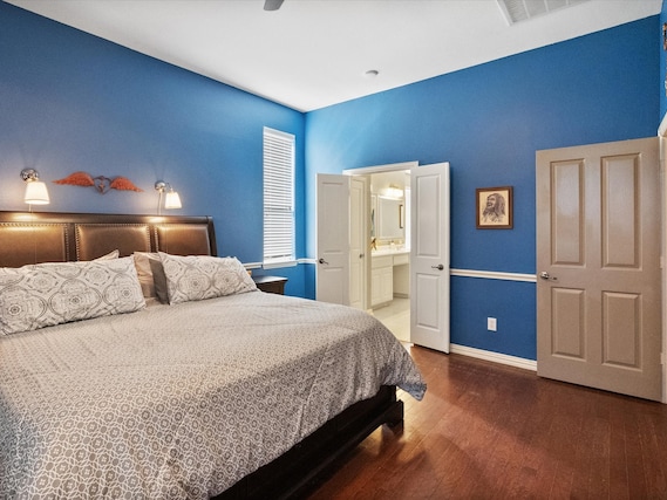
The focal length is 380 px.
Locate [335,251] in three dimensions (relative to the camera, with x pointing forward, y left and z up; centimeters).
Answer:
(484, -2, -1)

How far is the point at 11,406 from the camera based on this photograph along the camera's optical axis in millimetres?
1222

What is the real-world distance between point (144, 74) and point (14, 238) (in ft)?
6.10

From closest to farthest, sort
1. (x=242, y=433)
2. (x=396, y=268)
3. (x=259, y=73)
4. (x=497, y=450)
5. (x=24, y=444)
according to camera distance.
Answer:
(x=24, y=444), (x=242, y=433), (x=497, y=450), (x=259, y=73), (x=396, y=268)

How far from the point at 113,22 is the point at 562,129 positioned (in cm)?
389

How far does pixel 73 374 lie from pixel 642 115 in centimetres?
415

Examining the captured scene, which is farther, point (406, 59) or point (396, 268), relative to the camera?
point (396, 268)

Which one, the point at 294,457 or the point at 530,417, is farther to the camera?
the point at 530,417

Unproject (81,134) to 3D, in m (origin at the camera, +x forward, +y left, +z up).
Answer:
(3.03, 2.07, 0.95)

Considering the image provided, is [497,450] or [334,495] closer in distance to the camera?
[334,495]

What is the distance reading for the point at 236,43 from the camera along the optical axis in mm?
3310

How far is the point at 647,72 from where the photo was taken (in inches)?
122

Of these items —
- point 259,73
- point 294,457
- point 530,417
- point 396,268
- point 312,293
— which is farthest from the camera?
point 396,268

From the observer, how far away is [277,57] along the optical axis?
11.8ft

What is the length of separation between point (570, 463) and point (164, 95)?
4267 mm

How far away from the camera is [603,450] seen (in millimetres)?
2326

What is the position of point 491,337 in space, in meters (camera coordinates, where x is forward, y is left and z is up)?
(3.89, -1.59, -0.89)

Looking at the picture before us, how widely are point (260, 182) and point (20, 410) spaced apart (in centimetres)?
372

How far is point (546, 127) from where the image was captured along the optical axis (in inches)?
139

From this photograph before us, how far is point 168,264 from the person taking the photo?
288 centimetres

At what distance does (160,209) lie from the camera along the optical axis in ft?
11.8

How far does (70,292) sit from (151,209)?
148 cm

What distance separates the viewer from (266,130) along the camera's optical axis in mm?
4755
